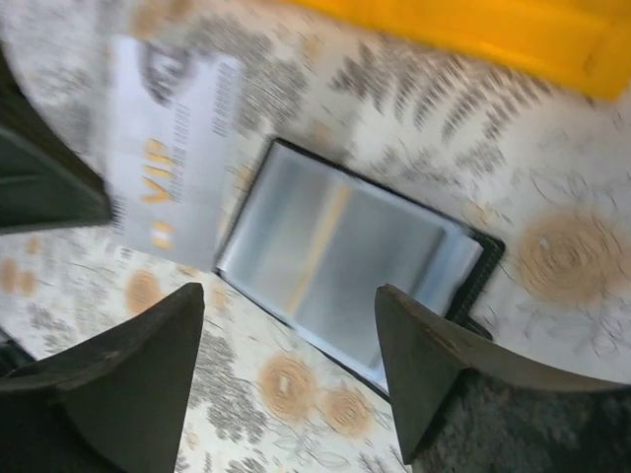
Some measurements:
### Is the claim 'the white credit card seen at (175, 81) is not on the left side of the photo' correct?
No.

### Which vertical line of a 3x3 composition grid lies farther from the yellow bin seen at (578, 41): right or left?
Left.

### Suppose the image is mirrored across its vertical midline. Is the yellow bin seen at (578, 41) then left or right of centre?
Left.

